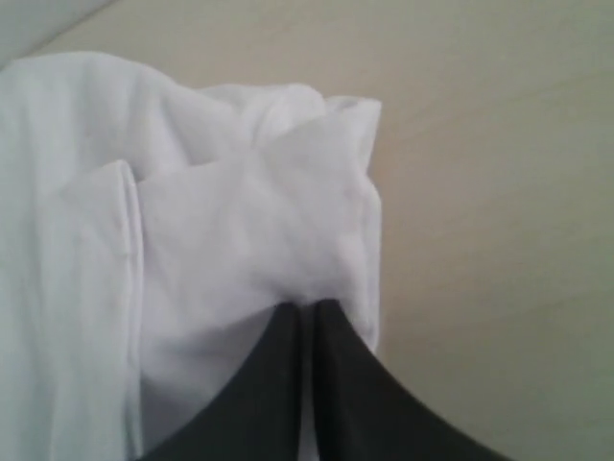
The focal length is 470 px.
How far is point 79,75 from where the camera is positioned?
0.159 meters

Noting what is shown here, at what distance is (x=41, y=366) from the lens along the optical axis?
0.147m

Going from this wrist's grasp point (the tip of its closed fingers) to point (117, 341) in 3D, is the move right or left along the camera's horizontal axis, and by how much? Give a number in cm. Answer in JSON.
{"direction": "left", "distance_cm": 5.4}

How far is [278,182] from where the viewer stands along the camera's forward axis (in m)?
0.125

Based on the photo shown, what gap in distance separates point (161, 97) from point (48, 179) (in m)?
0.048

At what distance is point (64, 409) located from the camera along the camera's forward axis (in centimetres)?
13.9

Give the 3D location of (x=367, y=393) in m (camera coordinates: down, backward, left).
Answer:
(0.029, -0.077, -0.010)

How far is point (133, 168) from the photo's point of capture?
142 mm

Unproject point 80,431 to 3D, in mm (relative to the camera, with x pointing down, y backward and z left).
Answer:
(63, -136, 64)

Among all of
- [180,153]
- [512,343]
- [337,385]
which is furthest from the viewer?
[180,153]

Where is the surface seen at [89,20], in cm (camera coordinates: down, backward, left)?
(-8.1, -20.4, 9.2)

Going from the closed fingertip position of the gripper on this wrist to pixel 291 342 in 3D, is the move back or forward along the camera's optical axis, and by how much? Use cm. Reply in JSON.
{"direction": "back", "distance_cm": 2.6}

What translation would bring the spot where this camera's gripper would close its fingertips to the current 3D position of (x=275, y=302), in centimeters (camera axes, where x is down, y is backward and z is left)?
(-1.0, -0.4, 0.9)

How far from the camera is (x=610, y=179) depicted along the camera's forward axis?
0.108 metres

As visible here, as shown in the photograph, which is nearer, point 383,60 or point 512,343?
point 512,343

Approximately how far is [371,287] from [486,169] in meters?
0.042

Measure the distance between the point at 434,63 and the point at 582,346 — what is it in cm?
8.0

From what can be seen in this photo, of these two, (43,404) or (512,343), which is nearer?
(512,343)

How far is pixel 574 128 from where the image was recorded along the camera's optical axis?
4.48 inches

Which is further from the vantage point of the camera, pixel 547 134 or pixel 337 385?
pixel 547 134

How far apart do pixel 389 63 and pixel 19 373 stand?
150 mm

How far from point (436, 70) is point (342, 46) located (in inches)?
1.22

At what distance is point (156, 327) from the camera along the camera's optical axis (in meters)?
0.132

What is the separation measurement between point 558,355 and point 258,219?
0.253 ft

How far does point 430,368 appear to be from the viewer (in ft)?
0.384

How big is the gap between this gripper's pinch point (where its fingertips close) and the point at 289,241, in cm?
2.6

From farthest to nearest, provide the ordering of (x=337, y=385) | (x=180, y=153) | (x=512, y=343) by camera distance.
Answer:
(x=180, y=153), (x=512, y=343), (x=337, y=385)
